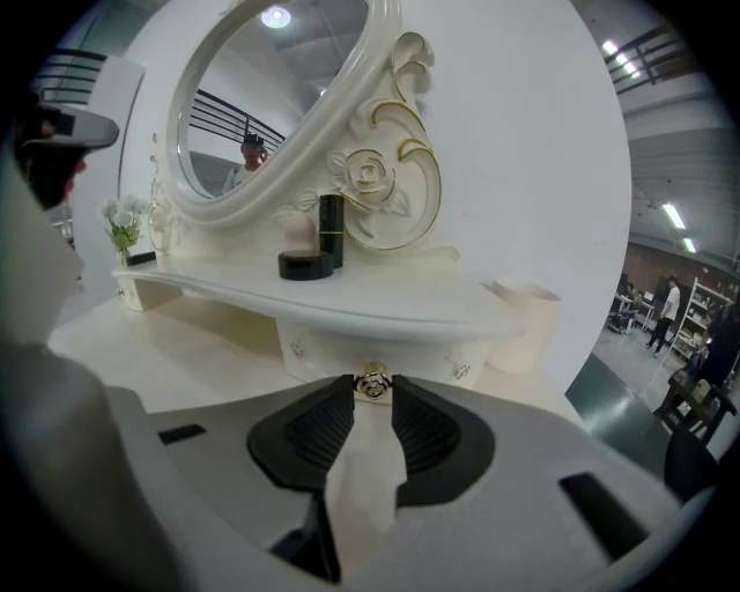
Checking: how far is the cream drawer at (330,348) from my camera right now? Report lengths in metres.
I'd say 0.127 metres.
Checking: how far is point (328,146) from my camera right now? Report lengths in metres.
I'd say 0.171 metres.
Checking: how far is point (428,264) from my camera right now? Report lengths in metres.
I'd say 0.213 metres.
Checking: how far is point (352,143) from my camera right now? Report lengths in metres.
I'd say 0.170 metres.
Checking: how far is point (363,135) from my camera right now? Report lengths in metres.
I'd say 0.165 metres.
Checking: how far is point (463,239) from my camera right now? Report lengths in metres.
I'd say 0.200 metres.
